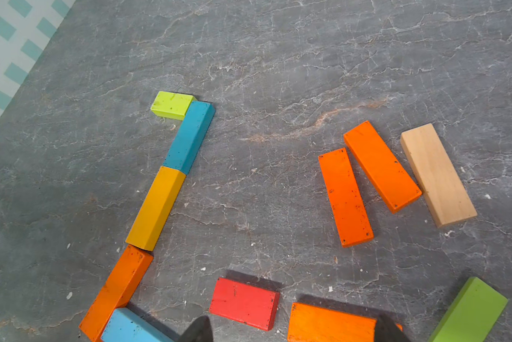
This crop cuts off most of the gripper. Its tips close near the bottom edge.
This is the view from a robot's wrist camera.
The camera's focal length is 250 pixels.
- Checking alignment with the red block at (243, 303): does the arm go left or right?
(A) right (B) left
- (B)
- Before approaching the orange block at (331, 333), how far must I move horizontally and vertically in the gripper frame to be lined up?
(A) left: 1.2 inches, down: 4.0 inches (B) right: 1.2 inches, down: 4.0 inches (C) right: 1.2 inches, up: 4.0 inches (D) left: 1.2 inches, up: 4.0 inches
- (B)
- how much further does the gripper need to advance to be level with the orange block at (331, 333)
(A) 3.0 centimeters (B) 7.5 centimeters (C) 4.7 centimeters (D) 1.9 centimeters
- (B)
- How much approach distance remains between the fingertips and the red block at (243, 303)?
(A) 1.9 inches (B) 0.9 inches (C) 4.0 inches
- (C)
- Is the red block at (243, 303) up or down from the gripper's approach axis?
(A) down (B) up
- (A)
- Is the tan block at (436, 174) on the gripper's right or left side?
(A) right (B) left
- (A)
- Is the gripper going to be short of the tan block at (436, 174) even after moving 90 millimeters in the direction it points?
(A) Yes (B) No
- (A)
